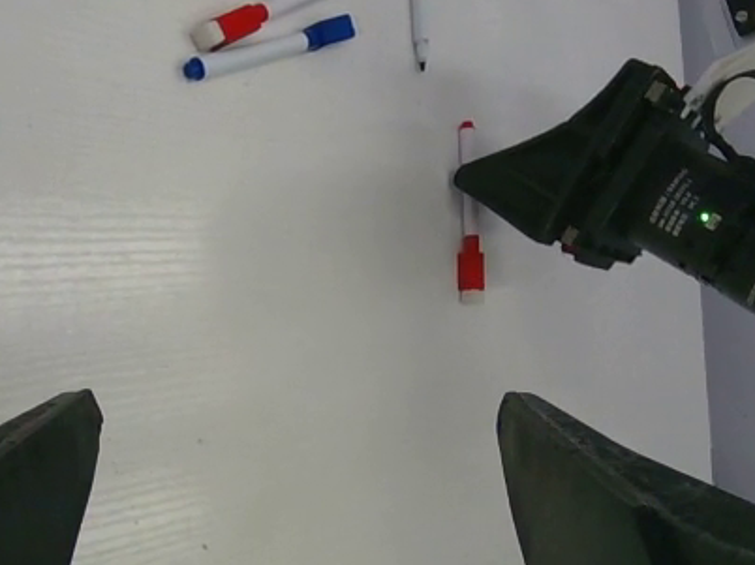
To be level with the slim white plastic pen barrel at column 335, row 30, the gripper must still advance 26.1cm.
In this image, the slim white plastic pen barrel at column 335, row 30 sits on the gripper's right.
